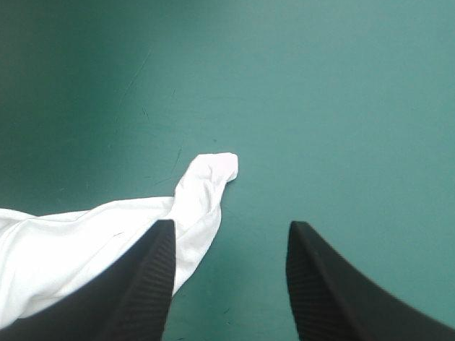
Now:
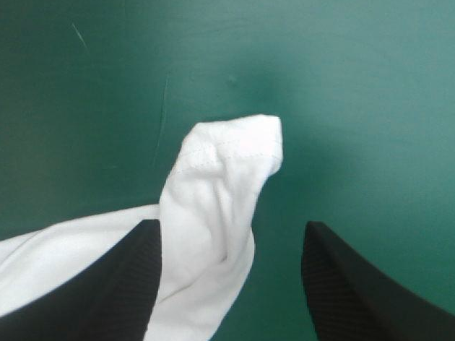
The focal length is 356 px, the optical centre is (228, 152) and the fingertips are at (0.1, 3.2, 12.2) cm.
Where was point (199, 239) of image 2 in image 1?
[195, 207]
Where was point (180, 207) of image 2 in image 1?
[186, 192]
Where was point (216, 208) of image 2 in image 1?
[204, 192]
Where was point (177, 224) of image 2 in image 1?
[184, 200]
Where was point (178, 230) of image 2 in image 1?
[184, 203]
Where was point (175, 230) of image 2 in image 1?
[182, 203]
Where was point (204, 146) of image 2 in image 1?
[202, 164]
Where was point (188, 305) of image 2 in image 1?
[184, 244]
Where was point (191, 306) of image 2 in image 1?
[185, 245]
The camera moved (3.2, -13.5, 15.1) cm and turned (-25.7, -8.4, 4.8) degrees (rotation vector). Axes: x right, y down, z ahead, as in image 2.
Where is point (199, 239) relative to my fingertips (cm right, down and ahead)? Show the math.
In image 1: (195, 207)
Lens distortion: small
Corrected for the turn = (195, 207) rotated by (25.7, 8.4, -4.8) degrees = (246, 44)
Disparity in y = 44 - 239 = -195 px
Pixels from centre = 44 - 152 = -108 px
Depth = (focal length * move down - pixels from centre * move ahead) / disparity = (356 * (-13.5) - (-108) * 15.1) / (-195) = (-4806 - (-1630.8)) / (-195) = -3175.2 / (-195) = 16.3 cm
Right of the camera = (x - centre x) * depth / focal length = (199 - 228) * 16.3 / 356 = -1.3 cm
Down from the camera = (y - centre y) * depth / focal length = (239 - 152) * 16.3 / 356 = 4.0 cm
Offset = (right, down, depth) - fingertips = (-1.3, 4.0, 16.3) - (0.1, 3.2, 12.2) = (-1.4, 0.8, 4.1) cm
Between the fingers? no
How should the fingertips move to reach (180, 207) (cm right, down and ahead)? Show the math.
In image 1: (186, 192)
Lens distortion: small
Corrected for the turn = (186, 192) rotated by (25.7, 8.4, -4.8) degrees = (235, 29)
Disparity in y = 29 - 207 = -178 px
Pixels from centre = 29 - 152 = -123 px
Depth = (focal length * move down - pixels from centre * move ahead) / disparity = (356 * (-13.5) - (-123) * 15.1) / (-178) = (-4806 - (-1857.3)) / (-178) = -2948.7 / (-178) = 16.6 cm
Right of the camera = (x - centre x) * depth / focal length = (180 - 228) * 16.6 / 356 = -2.2 cm
Down from the camera = (y - centre y) * depth / focal length = (207 - 152) * 16.6 / 356 = 2.6 cm
Offset = (right, down, depth) - fingertips = (-2.2, 2.6, 16.6) - (0.1, 3.2, 12.2) = (-2.3, -0.6, 4.4) cm
Between the fingers? no
